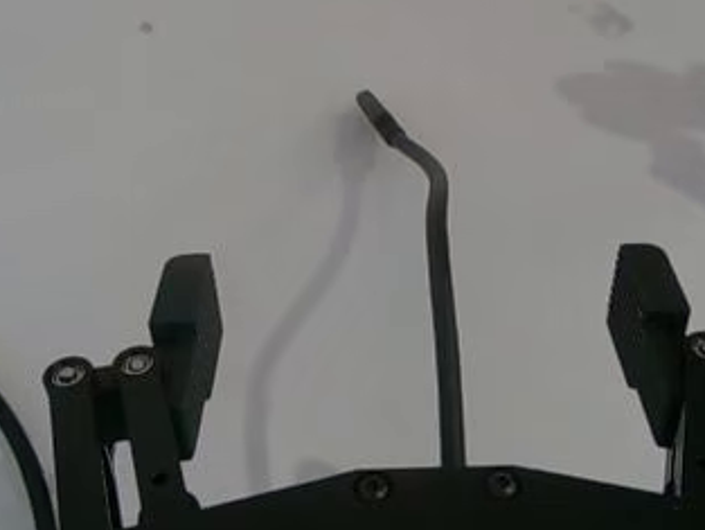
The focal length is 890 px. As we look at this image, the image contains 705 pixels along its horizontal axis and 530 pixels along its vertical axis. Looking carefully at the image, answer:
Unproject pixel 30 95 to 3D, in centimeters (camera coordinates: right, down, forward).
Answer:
(-11.3, -6.0, 31.4)

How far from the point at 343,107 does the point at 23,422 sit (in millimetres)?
149

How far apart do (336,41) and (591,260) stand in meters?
0.132

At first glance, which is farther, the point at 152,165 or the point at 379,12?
the point at 379,12

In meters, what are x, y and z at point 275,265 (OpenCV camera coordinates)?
(-0.023, 0.000, 0.270)

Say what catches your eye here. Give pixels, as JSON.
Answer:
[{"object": "data cable", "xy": [449, 337]}]

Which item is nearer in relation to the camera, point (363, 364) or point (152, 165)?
point (363, 364)

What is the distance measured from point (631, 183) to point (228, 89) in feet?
0.475

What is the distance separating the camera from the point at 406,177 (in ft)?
0.964

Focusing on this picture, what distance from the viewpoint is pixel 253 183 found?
29.1 cm

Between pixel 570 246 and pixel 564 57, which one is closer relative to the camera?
pixel 570 246

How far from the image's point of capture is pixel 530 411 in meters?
0.240

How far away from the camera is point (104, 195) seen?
0.937 feet

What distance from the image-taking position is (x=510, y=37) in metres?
0.342

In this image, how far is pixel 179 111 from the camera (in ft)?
1.019

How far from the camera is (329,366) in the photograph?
24.8 centimetres

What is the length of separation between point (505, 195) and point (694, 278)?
6.5cm

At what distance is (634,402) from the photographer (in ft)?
0.796
